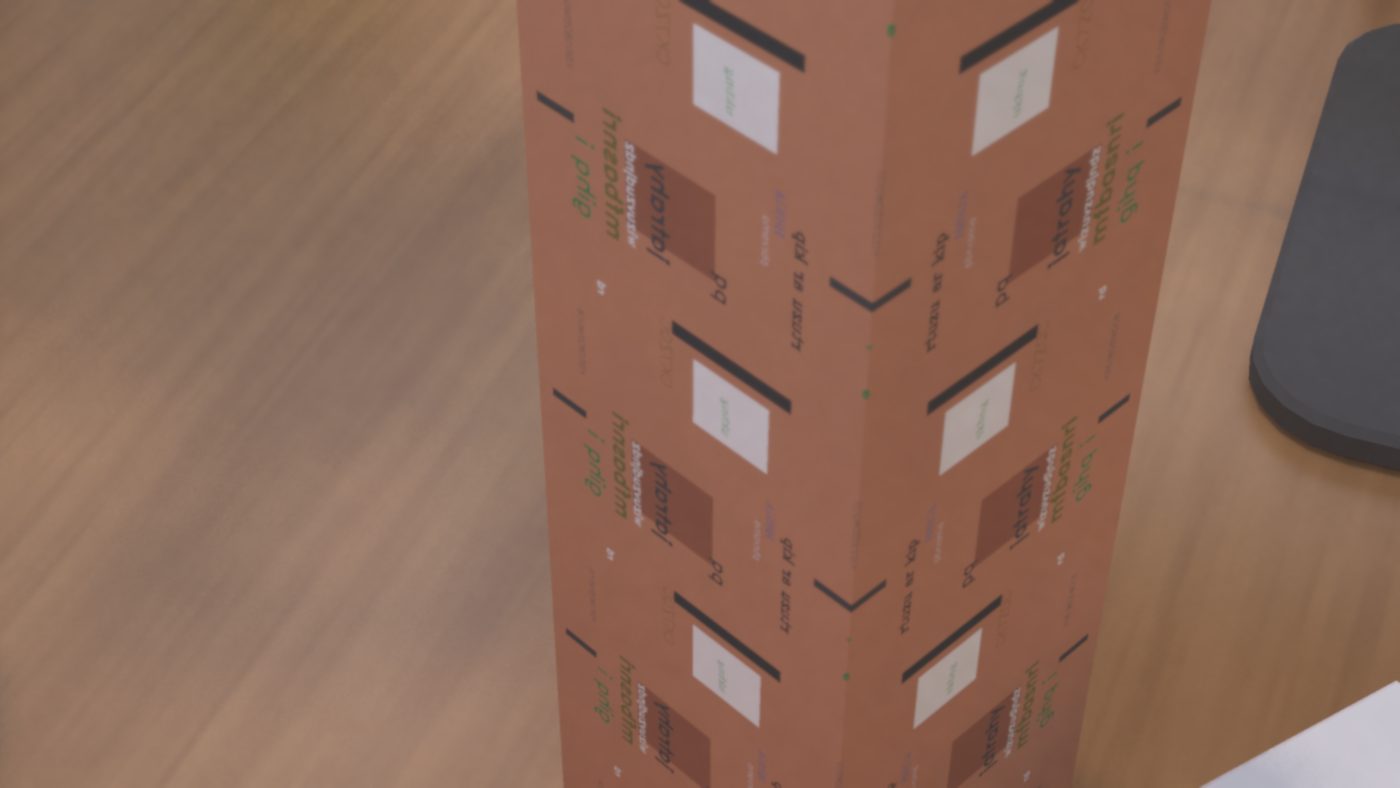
Q: If you measured from the camera, would the spot at pixel column 1327, row 364 or the spot at pixel column 601, row 517 be closer? Reply in plain English.
A: Between the spot at pixel column 601, row 517 and the spot at pixel column 1327, row 364, the nearer to the camera turns out to be the spot at pixel column 601, row 517.
Q: What's farther from the viewpoint: the spot at pixel column 1004, row 507 or the spot at pixel column 927, row 258? Reply in plain English.
A: Of the two, the spot at pixel column 1004, row 507 and the spot at pixel column 927, row 258, the farther is the spot at pixel column 1004, row 507.
Q: Can you estimate how far the spot at pixel column 601, row 517 is from the spot at pixel column 627, row 667? In centimeters, please. Reply in plain English.
A: As the crow flies, the spot at pixel column 627, row 667 to the spot at pixel column 601, row 517 is 3.4 cm.
Q: How much distance separates the camera from the spot at pixel column 627, row 667? In centimeters, please. Reply in plain English.
A: In camera coordinates, the spot at pixel column 627, row 667 has a depth of 40.2 cm.
